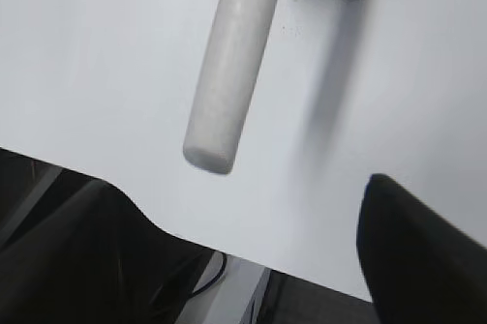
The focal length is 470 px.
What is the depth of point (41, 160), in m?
0.354
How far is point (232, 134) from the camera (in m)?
0.167
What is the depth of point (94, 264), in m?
0.104
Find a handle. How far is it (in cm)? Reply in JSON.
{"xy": [246, 9], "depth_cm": 15.4}
